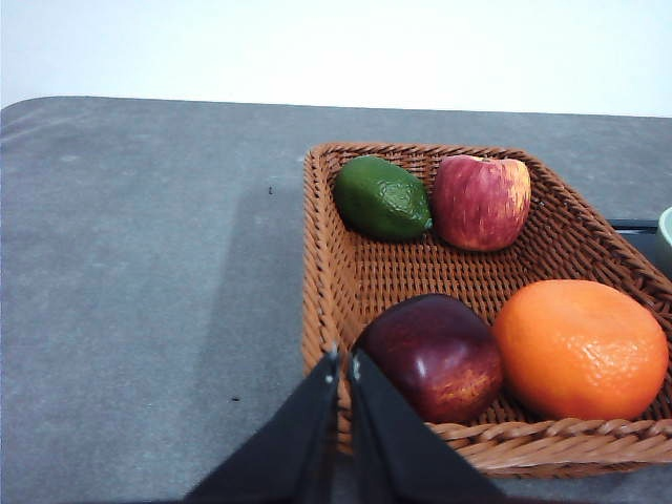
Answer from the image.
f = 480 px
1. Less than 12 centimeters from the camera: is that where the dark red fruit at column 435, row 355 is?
no
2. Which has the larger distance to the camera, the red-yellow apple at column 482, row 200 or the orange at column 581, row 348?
the red-yellow apple
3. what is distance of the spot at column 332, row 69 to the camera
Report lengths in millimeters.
667 millimeters
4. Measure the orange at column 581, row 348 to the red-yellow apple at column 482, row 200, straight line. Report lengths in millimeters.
145 millimeters
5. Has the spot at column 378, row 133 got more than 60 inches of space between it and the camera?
no
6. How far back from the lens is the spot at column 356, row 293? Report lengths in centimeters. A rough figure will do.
32 centimeters
